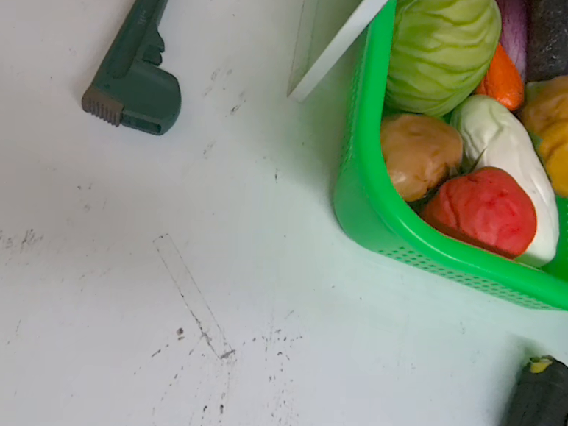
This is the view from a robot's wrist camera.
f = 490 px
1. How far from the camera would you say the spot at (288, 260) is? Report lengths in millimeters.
Around 350 millimeters.
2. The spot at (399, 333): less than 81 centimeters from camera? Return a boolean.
True
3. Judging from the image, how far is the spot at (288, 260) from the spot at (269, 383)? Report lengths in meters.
Around 0.080 meters.
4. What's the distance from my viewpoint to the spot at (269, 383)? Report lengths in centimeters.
Around 31.7 centimeters.
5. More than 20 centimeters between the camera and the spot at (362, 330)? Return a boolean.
True
